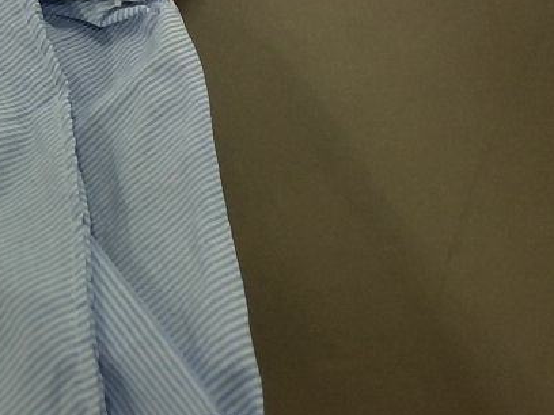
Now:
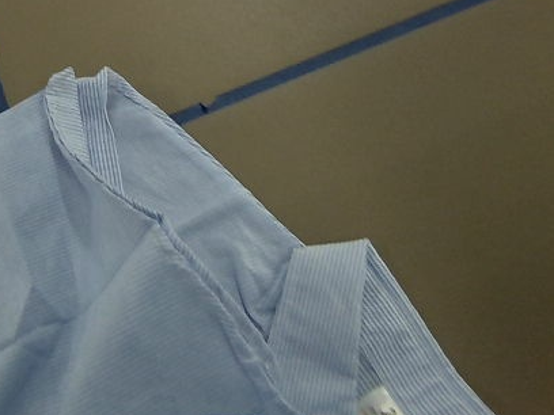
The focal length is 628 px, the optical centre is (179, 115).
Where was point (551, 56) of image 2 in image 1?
out of view
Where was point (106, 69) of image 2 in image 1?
out of view
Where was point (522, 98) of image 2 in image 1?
out of view
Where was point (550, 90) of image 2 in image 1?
out of view
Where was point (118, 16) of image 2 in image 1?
out of view
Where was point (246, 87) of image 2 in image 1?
out of view
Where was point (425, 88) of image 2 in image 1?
out of view
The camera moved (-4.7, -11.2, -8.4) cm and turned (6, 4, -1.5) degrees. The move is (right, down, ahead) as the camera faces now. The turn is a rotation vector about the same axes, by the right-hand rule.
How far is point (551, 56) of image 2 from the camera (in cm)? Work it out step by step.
Match in image 1: out of view, so can't triangulate
Depth ≈ 39.6 cm
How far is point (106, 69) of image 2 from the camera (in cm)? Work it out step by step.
Match in image 1: out of view, so can't triangulate
Depth ≈ 42.9 cm
